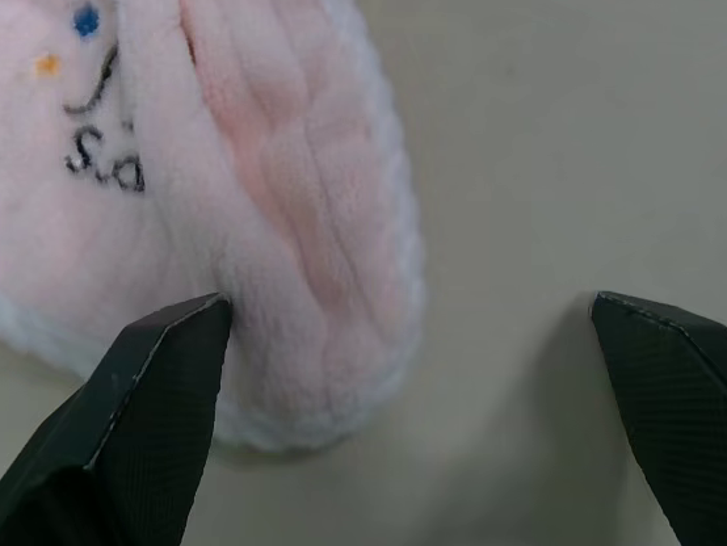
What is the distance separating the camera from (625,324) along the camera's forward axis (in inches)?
3.41

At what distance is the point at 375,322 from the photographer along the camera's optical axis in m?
0.099

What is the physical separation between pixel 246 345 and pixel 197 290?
0.58 inches

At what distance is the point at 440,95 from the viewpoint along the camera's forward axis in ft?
0.388

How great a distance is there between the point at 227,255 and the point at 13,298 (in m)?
0.049

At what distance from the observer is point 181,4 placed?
12.0cm

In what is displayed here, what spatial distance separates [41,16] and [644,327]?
16.0 centimetres

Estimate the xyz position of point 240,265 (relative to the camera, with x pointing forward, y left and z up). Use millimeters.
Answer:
(99, 23, 1)

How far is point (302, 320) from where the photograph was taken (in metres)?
0.098

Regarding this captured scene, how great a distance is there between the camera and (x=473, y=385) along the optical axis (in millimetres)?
97

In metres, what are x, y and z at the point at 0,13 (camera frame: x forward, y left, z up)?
(0.136, 0.097, 0.070)

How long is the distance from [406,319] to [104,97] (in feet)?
0.299

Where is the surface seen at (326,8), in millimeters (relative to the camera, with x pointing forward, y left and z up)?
(119, 9, 62)

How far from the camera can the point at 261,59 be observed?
11.5 centimetres

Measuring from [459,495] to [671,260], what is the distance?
6.1 cm

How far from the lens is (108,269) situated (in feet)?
0.354

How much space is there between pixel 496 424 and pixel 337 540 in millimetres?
35

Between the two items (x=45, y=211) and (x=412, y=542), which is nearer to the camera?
(x=412, y=542)

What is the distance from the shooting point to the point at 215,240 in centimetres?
10.2
